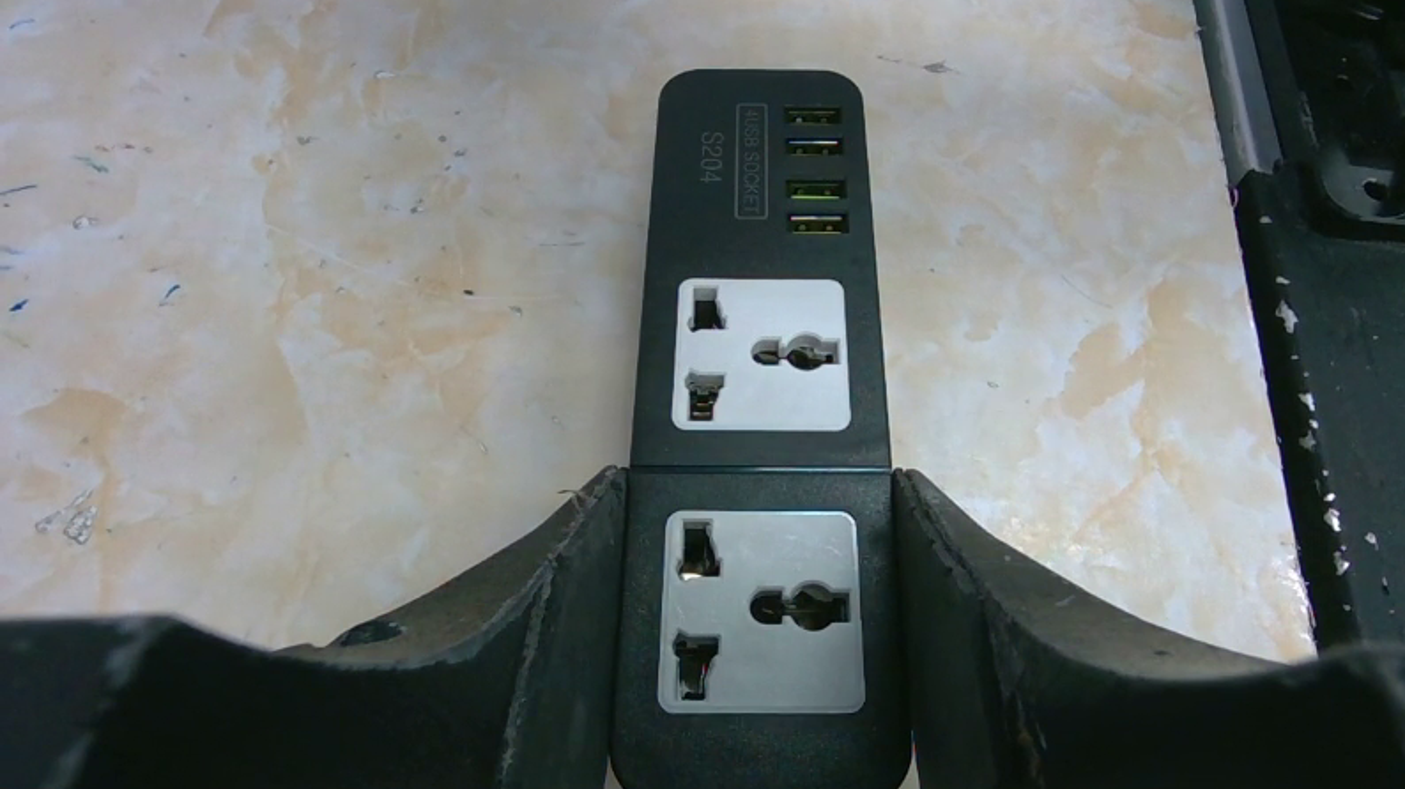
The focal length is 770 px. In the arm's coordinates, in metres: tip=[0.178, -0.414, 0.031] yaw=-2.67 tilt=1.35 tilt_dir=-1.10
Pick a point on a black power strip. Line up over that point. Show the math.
Black power strip: at (752, 448)
Going straight down, the gripper lands at: (762, 490)
Offset right in the picture ≈ -0.002 m
Offset up in the picture ≈ 0.004 m
Picture right, in the arm's axes = (cos(yaw), sin(yaw)) = (cos(-2.67), sin(-2.67)) = (-0.891, -0.454)
Picture up, in the arm's axes = (-sin(yaw), cos(yaw)) = (0.454, -0.891)
Move = offset right · picture right + offset up · picture up = -0.002 · (-0.891, -0.454) + 0.004 · (0.454, -0.891) = (0.004, -0.003) m
New position = tip + move = (0.178, -0.414) + (0.004, -0.003) = (0.182, -0.417) m
Length of the move = √(0.004² + (-0.003)²) = 0.005 m
Lined up to begin with (within 0.02 m)? 0.005 < 0.02, so yes
